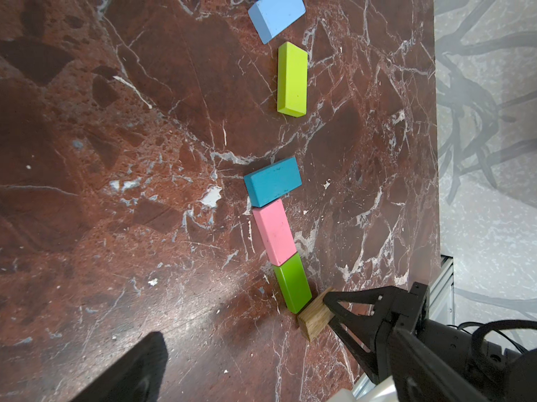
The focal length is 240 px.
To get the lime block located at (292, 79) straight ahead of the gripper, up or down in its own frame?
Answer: Up
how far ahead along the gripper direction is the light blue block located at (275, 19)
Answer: 21.3 cm
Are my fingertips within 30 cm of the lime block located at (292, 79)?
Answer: Yes
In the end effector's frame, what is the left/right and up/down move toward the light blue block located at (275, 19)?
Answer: Left by 0.2 cm, then up by 13.8 cm
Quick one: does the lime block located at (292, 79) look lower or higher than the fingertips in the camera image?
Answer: Higher
